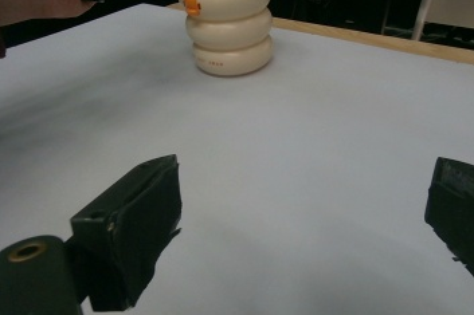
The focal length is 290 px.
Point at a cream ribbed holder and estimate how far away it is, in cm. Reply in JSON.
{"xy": [228, 18], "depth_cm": 30.4}
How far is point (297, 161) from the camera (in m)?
0.239
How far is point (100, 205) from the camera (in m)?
0.064
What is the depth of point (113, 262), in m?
0.061
